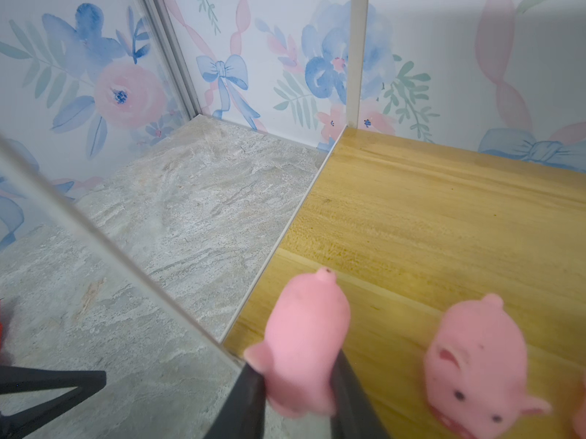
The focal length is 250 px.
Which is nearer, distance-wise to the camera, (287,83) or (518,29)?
(518,29)

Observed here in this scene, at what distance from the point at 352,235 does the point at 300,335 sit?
85mm

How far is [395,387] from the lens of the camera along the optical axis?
0.344 feet

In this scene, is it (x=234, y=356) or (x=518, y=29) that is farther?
(x=518, y=29)

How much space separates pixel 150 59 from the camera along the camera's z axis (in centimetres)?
53.5

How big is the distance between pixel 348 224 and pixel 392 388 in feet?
0.281

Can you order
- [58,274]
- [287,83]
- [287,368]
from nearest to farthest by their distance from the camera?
[287,368] → [58,274] → [287,83]

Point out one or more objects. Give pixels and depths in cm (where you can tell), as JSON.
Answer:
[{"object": "pink pig", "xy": [303, 334], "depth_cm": 8.3}, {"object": "blurred frame leg", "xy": [117, 254]}]

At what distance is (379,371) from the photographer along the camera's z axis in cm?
10.9

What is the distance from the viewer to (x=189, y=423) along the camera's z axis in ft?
0.781

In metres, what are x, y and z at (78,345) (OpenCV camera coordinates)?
(-0.249, 0.137, 0.291)

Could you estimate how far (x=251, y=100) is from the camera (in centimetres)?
53.7

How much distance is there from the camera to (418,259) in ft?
0.461

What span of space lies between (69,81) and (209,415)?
54.7 cm

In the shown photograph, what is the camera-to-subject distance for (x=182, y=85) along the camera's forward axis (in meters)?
0.591

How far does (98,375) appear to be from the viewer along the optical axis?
204 mm

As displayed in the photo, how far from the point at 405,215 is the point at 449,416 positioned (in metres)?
0.102

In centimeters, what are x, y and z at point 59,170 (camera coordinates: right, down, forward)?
(-43.5, -8.6, 46.7)
